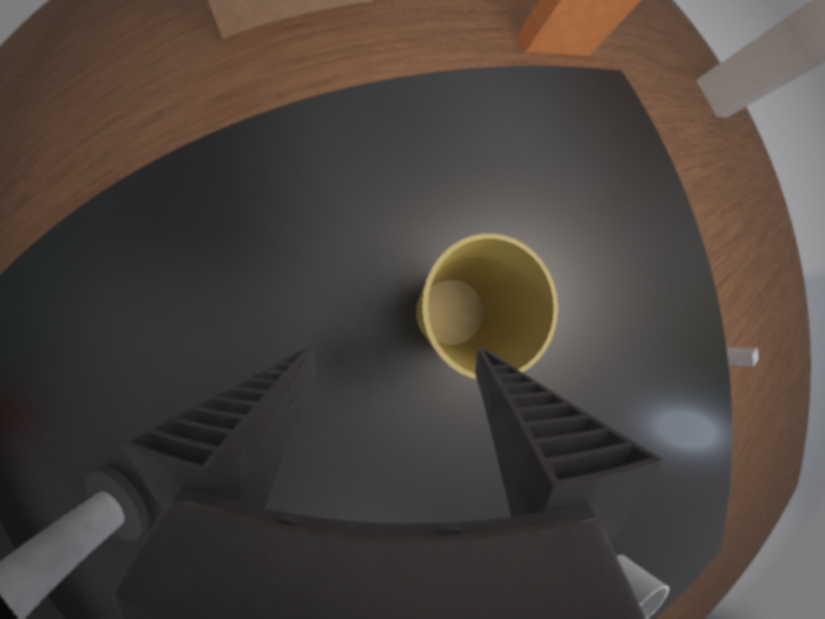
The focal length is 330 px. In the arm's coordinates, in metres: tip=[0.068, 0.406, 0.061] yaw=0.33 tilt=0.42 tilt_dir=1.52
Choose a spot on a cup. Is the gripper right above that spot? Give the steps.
Cup: pixel (488, 303)
Going straight down, the gripper lands at: (379, 344)
Error right in the picture ≈ 0.095 m
Error up in the picture ≈ 0.036 m
Picture right, in the arm's axes = (cos(yaw), sin(yaw)) = (cos(0.33), sin(0.33)) = (0.946, 0.324)
Picture up, in the arm's axes = (-sin(yaw), cos(yaw)) = (-0.324, 0.946)
Move = error right × picture right + error up × picture up = 0.095 × (0.946, 0.324) + 0.036 × (-0.324, 0.946) = (0.078, 0.065) m
New position = tip + move = (0.068, 0.406) + (0.078, 0.065) = (0.146, 0.471) m
Distance to move = √(0.078² + 0.065²) = 0.102 m
Lined up (within 0.02 m)? 0.102 ≥ 0.02, so no
